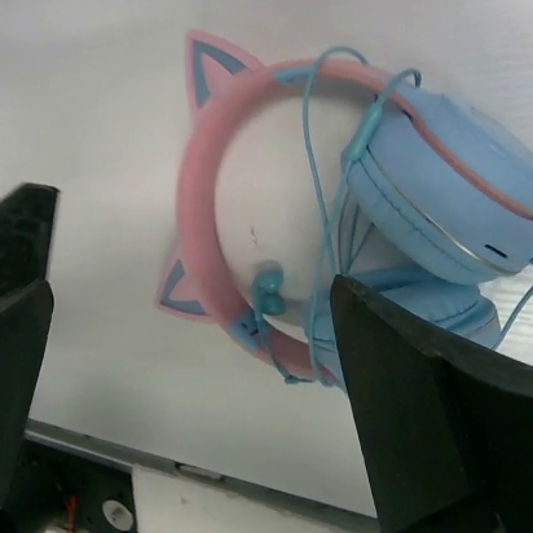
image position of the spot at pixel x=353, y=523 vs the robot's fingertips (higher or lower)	Lower.
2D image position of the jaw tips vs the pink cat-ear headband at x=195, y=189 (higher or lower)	Lower.
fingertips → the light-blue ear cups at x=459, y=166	11.5 centimetres.
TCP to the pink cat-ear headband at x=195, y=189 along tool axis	13.2 centimetres.
